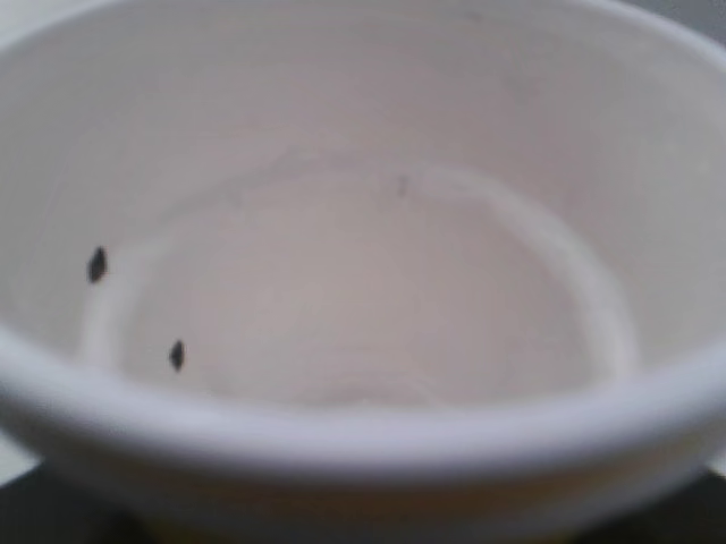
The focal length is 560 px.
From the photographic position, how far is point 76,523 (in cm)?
5.7

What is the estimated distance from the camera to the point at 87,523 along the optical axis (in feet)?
0.186
